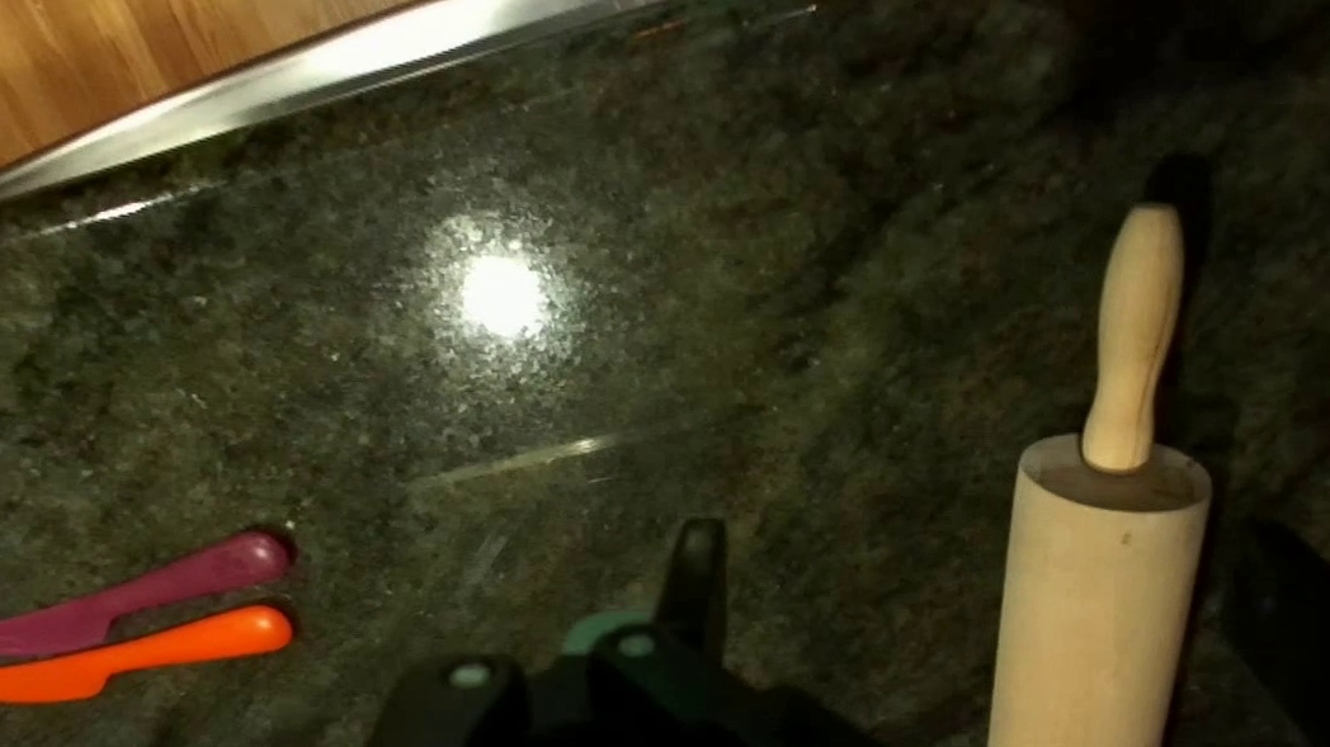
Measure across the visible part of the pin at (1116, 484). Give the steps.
Actual size ~ 6.2 cm
Edge pixels: (1018, 473), (1212, 496)
Size in pixels = sqrt((1212 - 1018)**2 + (496 - 473)**2) = 195 px
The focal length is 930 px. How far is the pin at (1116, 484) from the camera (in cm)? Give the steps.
Distance = focal length * actual size / size in pixels = 930 * 6.2 / 195 = 29.6 cm
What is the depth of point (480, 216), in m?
0.32
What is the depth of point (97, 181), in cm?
32.9
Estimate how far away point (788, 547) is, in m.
0.37
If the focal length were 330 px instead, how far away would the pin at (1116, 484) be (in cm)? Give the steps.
Distance = focal length * actual size / size in pixels = 330 * 6.2 / 195 = 10.5 cm
